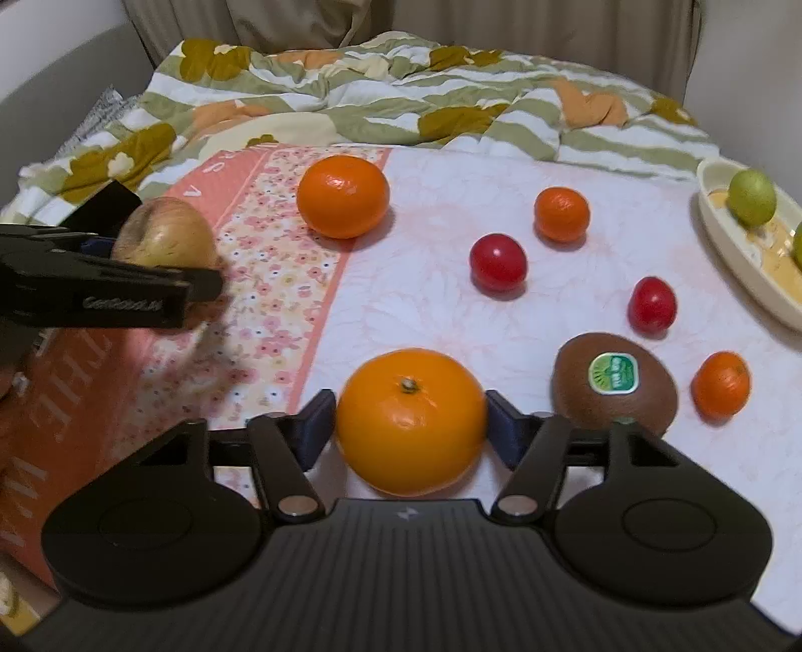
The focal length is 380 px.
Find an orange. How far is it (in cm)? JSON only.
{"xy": [410, 411], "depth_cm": 11.2}
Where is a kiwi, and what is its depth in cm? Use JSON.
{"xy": [605, 379], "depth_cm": 13.3}
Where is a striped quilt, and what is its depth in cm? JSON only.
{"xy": [394, 89], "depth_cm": 74.2}
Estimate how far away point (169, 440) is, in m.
0.075
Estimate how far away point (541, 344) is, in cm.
18.7
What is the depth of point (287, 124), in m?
0.649
